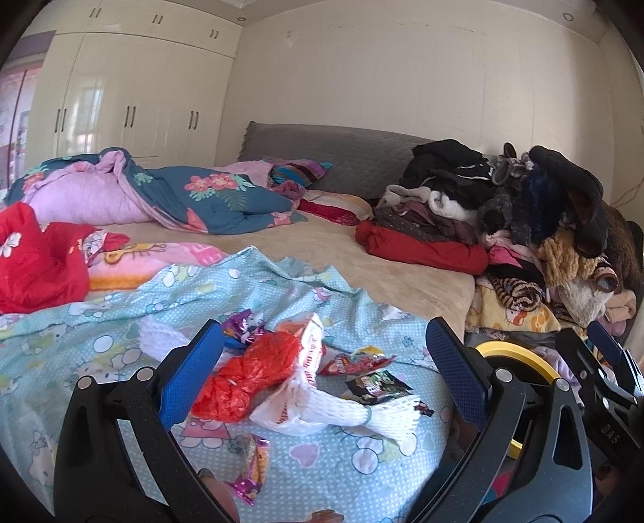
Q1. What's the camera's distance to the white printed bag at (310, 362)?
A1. About 279 mm

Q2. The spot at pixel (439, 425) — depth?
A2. About 258 mm

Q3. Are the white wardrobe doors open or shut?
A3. Shut

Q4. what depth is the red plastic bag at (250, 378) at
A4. About 246 mm

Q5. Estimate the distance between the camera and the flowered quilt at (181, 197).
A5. About 828 mm

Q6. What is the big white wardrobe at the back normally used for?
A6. Storing clothes and bedding

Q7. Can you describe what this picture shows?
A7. A messy bedroom with a bed covered in blankets, plastic bags and snack packets, a big pile of clothes beside it, and white wardrobes in the background, with black gripper parts in the foreground.

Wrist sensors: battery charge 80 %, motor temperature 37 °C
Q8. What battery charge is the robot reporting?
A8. 80 %

